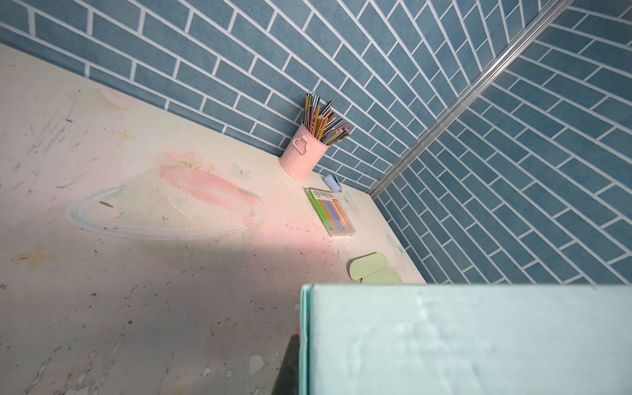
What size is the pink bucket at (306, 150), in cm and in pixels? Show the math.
Physical span ≈ 11.5 cm
Edge pixels: (287, 172), (314, 137)
Apparent span = √((314 − 287)² + (172 − 137)²) = 44 px
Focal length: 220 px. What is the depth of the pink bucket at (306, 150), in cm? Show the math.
Depth = focal length × physical span / apparent span = 220 × 11.5 / 44 = 57.5 cm
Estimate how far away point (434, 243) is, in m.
0.778
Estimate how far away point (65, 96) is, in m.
0.334
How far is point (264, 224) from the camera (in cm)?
41.8
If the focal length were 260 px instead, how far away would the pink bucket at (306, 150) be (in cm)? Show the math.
Depth = focal length × physical span / apparent span = 260 × 11.5 / 44 = 68.0 cm
